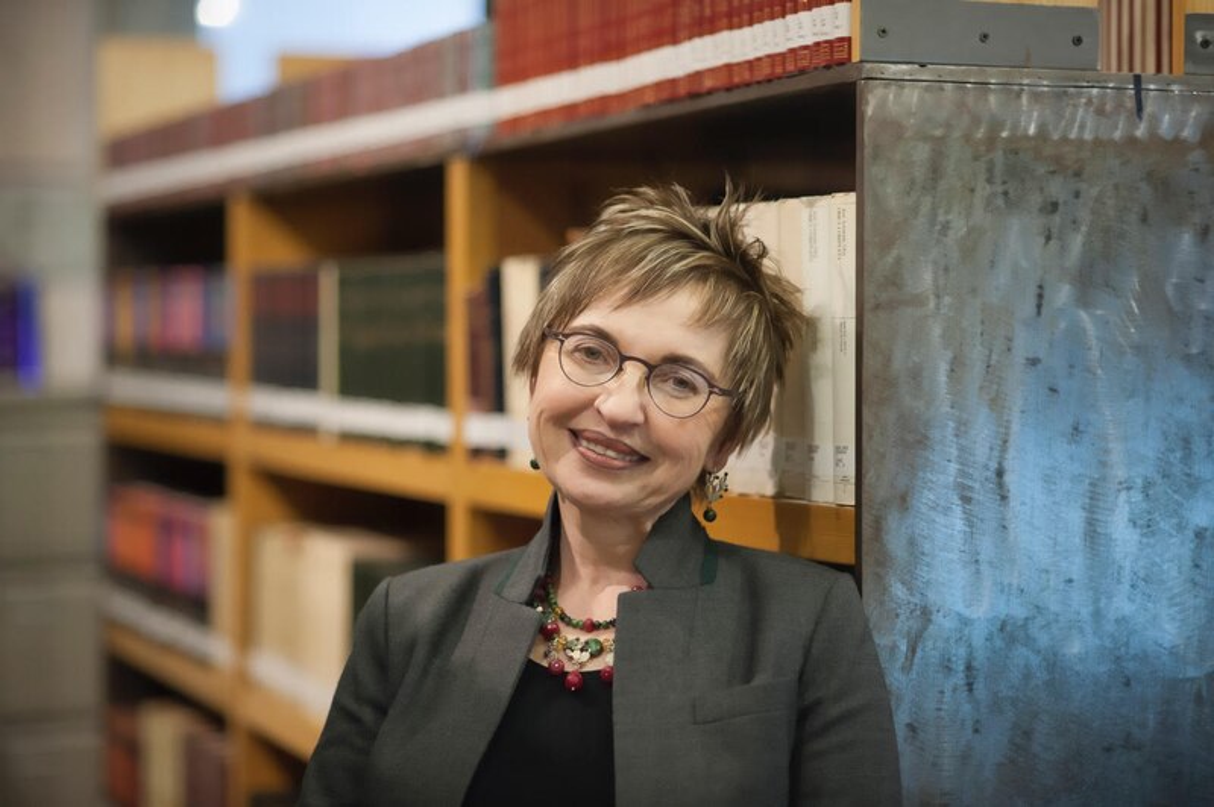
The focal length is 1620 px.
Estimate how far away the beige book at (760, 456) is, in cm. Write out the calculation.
Edge pixels: (754, 201), (751, 495)
Real span: about 36.7 cm
Apparent span = sqrt((754 - 751)^2 + (495 - 201)^2) = 294 px
Distance = focal length * real span / apparent span = 1620 * 36.7 / 294 = 202.2 cm
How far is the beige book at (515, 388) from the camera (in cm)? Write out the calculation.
Edge pixels: (521, 255), (521, 468)
Real span: about 33.1 cm
Apparent span = 468 - 255 = 213 px
Distance = focal length * real span / apparent span = 1620 * 33.1 / 213 = 251.7 cm
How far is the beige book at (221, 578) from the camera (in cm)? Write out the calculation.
Edge pixels: (220, 502), (220, 636)
Real span: about 31.3 cm
Apparent span = 636 - 502 = 134 px
Distance = focal length * real span / apparent span = 1620 * 31.3 / 134 = 378.4 cm
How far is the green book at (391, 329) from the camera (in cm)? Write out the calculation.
Edge pixels: (393, 256), (393, 401)
Real span: about 26.6 cm
Apparent span = 401 - 256 = 145 px
Distance = focal length * real span / apparent span = 1620 * 26.6 / 145 = 297.2 cm
